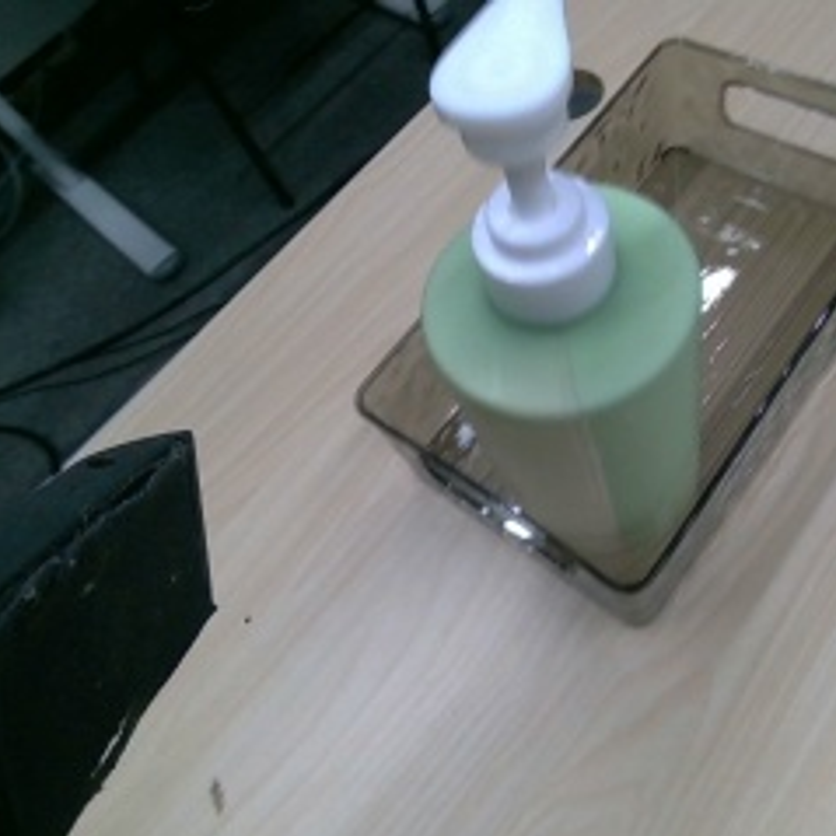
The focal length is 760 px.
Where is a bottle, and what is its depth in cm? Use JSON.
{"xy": [561, 288], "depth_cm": 17.9}
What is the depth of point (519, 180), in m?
0.159
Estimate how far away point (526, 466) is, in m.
0.227
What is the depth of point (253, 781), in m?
0.355
